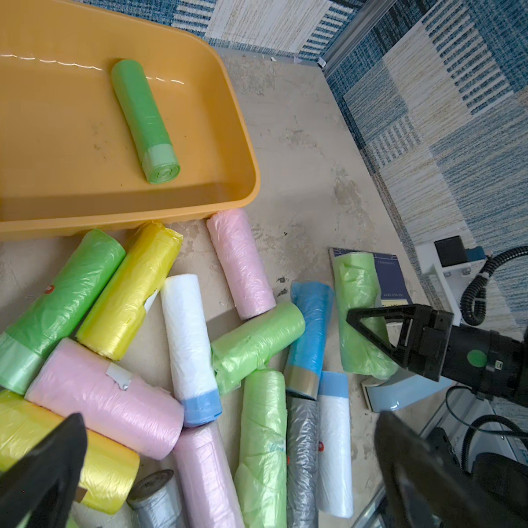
> To center the gripper on the yellow roll seen at (110, 327), go left or right?
left
> The yellow roll seen at (110, 327) is how far from the camera in centimeters?
27.2
> How far ahead of your fingertips is the light green roll seen at (244, 349), counting only the way the gripper faces in centimeters?
18.4
> Sideways move to line up with the light green roll seen at (244, 349), please. I need it in centimeters.
right by 1.4
